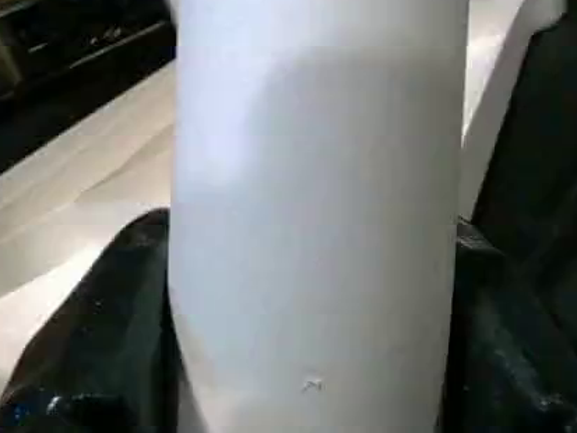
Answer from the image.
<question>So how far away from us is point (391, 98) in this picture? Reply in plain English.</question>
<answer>About 66 millimetres.</answer>
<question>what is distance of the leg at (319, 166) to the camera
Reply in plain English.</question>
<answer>Looks like 64 millimetres.</answer>
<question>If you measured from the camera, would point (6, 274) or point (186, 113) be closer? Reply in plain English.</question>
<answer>Pretty sure it's point (186, 113).</answer>
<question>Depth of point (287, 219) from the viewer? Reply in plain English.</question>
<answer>It's roughly 66 millimetres from the lens.</answer>
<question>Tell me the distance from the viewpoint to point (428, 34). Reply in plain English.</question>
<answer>The depth is 67 millimetres.</answer>
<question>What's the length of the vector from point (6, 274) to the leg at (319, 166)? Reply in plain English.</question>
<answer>287 millimetres</answer>
